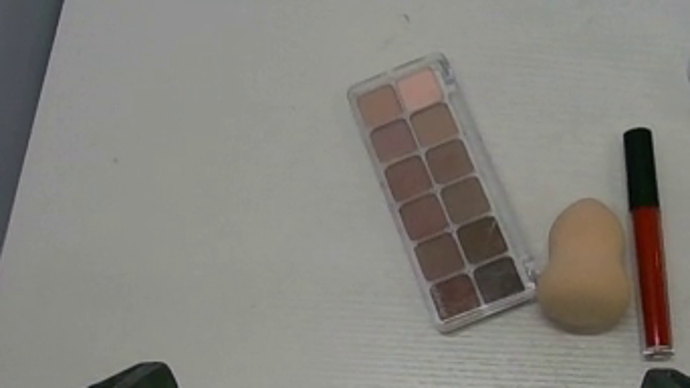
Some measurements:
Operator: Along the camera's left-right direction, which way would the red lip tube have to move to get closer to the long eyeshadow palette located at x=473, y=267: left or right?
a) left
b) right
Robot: a)
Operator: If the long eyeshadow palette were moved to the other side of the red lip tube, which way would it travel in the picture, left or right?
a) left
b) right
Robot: b)
